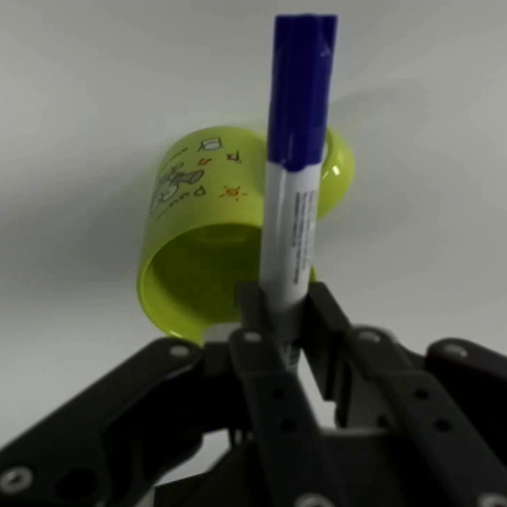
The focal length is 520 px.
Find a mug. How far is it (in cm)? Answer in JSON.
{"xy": [205, 210], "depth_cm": 22.7}
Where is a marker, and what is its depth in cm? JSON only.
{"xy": [305, 32], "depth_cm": 12.0}
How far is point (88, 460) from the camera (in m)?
0.09
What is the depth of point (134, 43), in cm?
26.7
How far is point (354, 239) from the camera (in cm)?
34.3
